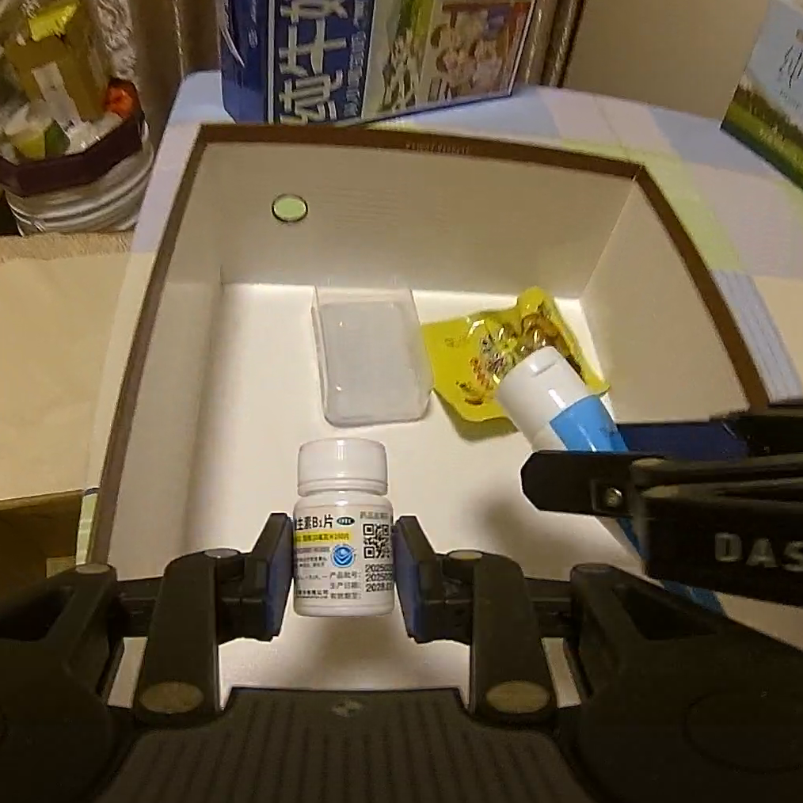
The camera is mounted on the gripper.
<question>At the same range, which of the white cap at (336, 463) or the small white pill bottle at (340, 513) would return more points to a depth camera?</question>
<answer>The small white pill bottle</answer>
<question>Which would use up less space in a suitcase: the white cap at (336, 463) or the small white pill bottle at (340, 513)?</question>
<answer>The white cap</answer>
